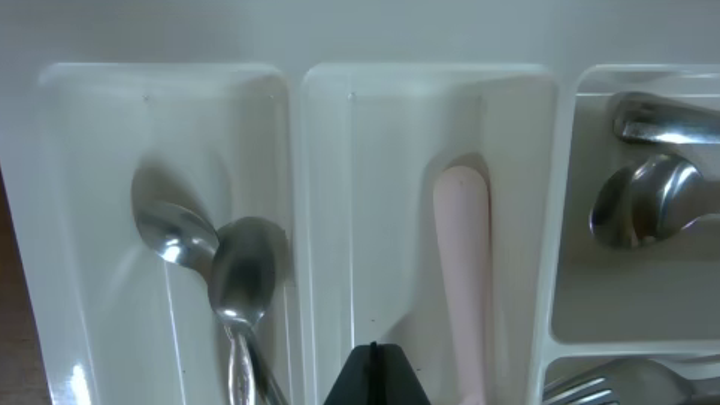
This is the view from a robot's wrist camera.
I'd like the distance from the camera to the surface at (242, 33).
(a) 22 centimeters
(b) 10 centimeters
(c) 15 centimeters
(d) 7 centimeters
c
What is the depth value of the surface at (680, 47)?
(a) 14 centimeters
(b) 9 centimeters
a
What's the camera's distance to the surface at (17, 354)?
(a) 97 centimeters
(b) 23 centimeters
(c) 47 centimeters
b
